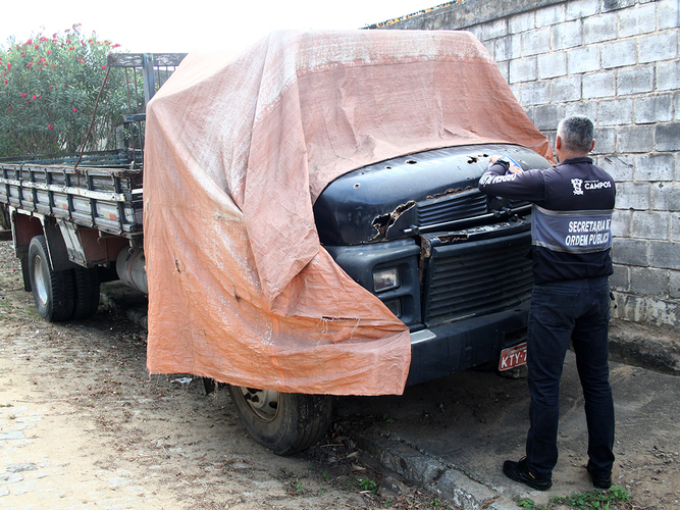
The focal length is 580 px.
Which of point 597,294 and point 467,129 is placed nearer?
point 597,294

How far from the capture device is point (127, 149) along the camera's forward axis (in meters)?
8.42

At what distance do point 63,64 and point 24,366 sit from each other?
870 centimetres

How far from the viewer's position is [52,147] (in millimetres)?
12578

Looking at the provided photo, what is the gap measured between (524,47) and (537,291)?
3417 mm

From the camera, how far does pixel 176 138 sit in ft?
12.1

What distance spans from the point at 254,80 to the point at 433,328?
6.12 feet

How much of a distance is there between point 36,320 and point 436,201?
223 inches

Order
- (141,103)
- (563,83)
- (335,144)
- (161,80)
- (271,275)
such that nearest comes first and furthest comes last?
(271,275) < (335,144) < (563,83) < (161,80) < (141,103)

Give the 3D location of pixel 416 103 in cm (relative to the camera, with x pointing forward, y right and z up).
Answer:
(401, 52, 104)

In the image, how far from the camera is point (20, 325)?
6594 millimetres

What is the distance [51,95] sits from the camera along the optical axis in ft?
37.8

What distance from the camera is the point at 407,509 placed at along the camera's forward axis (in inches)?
124

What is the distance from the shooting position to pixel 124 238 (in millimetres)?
5064

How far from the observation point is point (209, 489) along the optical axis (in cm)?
326

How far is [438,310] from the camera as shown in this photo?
3.24 meters

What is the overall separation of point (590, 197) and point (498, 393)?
187cm

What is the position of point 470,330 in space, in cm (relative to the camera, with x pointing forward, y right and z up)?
(320, 71, -42)

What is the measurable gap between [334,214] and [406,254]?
0.44 meters

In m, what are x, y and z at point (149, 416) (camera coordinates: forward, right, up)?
(4.30, -1.42, -1.20)

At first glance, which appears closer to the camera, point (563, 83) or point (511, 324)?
point (511, 324)

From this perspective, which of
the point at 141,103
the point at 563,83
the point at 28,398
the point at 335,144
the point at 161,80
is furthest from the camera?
the point at 141,103

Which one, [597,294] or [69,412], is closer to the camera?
[597,294]
